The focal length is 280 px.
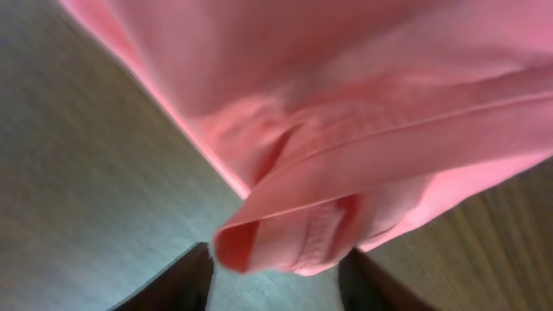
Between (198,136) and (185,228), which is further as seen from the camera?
(185,228)

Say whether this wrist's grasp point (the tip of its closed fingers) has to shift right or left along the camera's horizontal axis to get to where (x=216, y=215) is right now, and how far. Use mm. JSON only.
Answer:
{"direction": "left", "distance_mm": 27}

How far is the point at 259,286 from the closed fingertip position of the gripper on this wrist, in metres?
0.07

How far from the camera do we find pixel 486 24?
0.08 metres

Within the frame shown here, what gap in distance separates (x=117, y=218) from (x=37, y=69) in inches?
2.73

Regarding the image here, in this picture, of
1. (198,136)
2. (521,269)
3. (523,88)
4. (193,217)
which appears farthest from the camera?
(521,269)

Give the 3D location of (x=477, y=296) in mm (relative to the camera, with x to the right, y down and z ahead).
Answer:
(124, 86, 169)

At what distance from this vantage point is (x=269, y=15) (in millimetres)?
87

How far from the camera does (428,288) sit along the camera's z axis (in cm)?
16.3

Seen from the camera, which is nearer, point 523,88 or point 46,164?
point 523,88

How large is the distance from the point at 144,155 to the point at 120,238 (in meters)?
0.05

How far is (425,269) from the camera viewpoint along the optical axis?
0.514ft

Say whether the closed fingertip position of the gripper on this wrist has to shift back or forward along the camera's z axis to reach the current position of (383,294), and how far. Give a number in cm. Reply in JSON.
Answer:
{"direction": "back", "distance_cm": 3.5}

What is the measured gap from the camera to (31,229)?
0.13m

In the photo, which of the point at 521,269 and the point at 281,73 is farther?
the point at 521,269

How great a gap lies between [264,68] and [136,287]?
0.13 meters

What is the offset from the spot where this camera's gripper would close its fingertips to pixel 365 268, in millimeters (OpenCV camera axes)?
(24, -5, -22)

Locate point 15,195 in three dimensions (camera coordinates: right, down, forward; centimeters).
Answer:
(-11.4, 1.8, 12.3)

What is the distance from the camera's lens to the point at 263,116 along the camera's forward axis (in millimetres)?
95

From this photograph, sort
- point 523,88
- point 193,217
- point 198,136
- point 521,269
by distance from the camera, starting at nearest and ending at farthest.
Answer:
point 523,88 → point 198,136 → point 193,217 → point 521,269

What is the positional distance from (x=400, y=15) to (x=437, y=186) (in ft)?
0.19

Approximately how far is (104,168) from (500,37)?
0.15m

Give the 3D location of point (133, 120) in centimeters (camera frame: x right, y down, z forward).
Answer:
(-5.7, -1.4, 11.4)

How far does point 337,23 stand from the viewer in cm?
8.7

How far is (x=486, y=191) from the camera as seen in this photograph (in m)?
0.14

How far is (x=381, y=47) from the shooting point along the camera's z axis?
86 mm

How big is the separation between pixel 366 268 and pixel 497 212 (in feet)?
0.38
